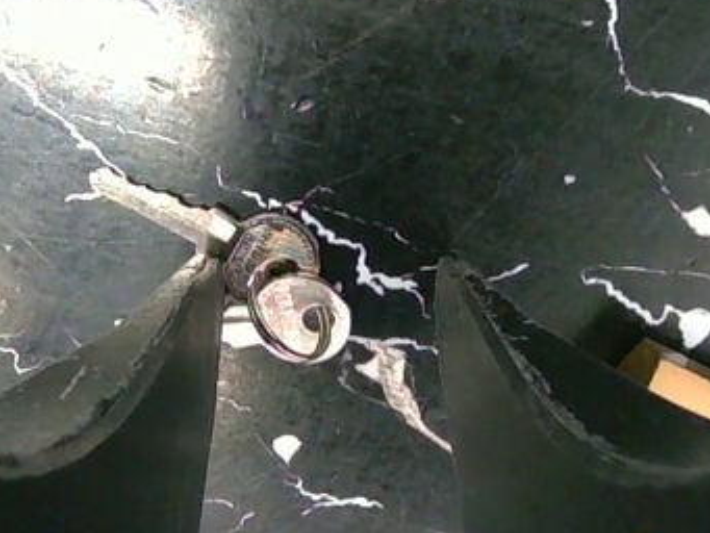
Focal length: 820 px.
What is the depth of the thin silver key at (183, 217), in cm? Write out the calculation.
Actual size ≈ 2.8 cm
Endpoints: (95, 173), (233, 242)
Size in pixels = √((233 − 95)² + (242 − 173)²) = 154 px
Depth = focal length × actual size ÷ size in pixels = 820 × 2.8 ÷ 154 = 14.9 cm
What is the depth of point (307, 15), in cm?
14.0
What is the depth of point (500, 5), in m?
0.139
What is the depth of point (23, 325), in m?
0.157
